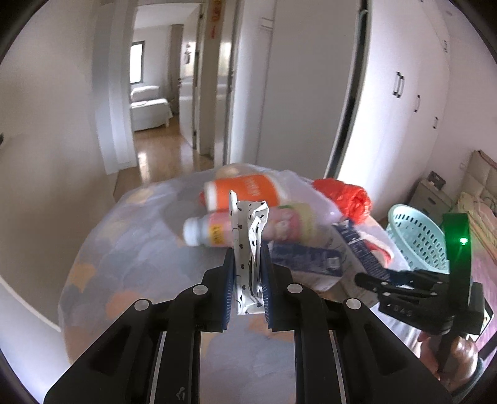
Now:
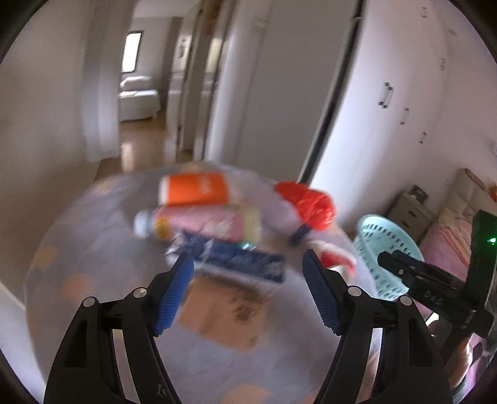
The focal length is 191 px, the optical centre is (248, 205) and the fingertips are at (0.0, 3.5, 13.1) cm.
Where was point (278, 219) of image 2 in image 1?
[321, 216]
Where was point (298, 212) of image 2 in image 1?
[338, 207]
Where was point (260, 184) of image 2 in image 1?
[300, 183]
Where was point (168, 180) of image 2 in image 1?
[214, 185]
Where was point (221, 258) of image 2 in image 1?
[283, 258]
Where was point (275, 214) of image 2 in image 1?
[318, 211]
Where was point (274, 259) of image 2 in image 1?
[330, 255]
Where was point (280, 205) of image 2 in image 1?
[321, 202]
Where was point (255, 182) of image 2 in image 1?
[296, 182]
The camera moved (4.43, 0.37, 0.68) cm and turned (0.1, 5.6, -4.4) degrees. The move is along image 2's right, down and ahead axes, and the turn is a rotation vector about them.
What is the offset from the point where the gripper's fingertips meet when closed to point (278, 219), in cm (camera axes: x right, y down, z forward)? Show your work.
In image 1: (321, 216)
Lens distortion: too large to triangulate
Estimated depth ≈ 30.9 cm
Right of the camera = (x - centre x) * depth / focal length = (278 - 248) * 30.9 / 191 = 4.9 cm
Down from the camera = (y - centre y) * depth / focal length = (219 - 205) * 30.9 / 191 = 2.3 cm
From the fingertips = (right, down, depth) - fingertips = (4.9, 2.3, 30.9) - (0.0, 3.5, 13.1) = (4.9, -1.2, 17.8) cm
If I closed now, would that point be between the fingertips? no
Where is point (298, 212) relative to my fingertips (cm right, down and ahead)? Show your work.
In image 1: (338, 207)
Lens distortion: too large to triangulate
Estimated depth ≈ 34.1 cm
Right of the camera = (x - centre x) * depth / focal length = (298 - 248) * 34.1 / 191 = 8.9 cm
Down from the camera = (y - centre y) * depth / focal length = (212 - 205) * 34.1 / 191 = 1.2 cm
From the fingertips = (right, down, depth) - fingertips = (8.9, 1.2, 34.1) - (0.0, 3.5, 13.1) = (8.9, -2.3, 21.0) cm
If I closed now, would that point be between the fingertips? no
